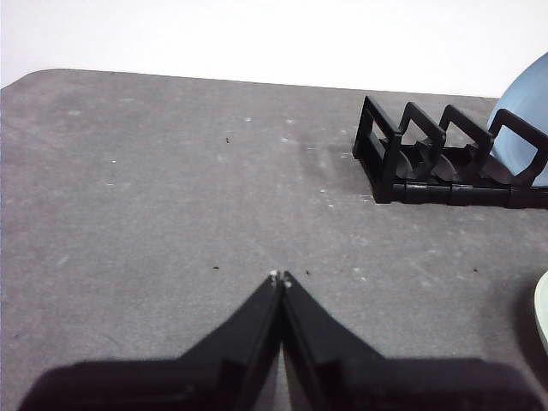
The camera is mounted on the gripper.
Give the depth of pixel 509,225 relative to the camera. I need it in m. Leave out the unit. 0.396
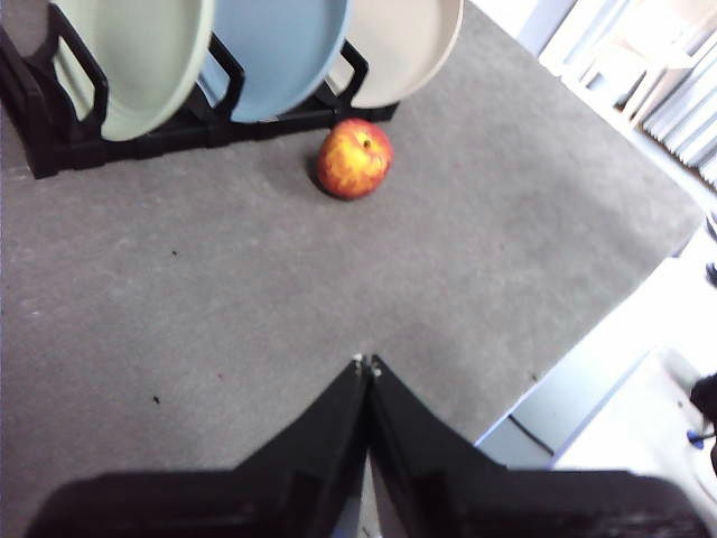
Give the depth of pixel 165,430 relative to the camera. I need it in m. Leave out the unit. 0.319
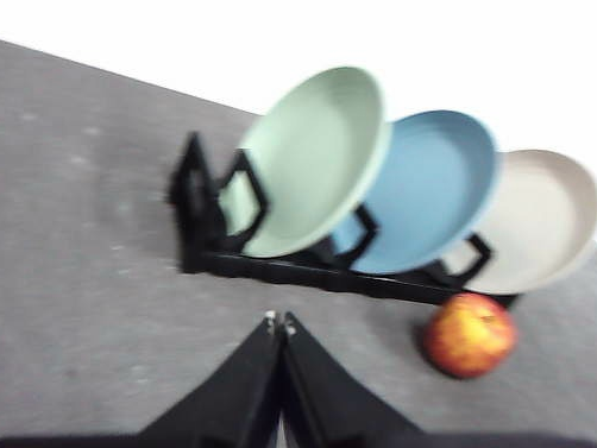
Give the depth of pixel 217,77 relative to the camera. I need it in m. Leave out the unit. 0.803
